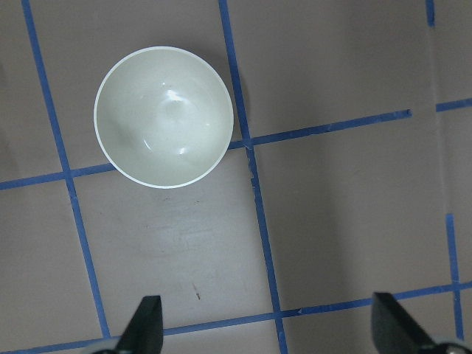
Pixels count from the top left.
How far should I advance the hand so its fingertips are level with the bowl @ (163, 110) in centimeters? Just the number.

29

If the end effector should aim straight at the bowl @ (163, 110), what in-plane move is needed in centimeters?

11 to the left / 11 up

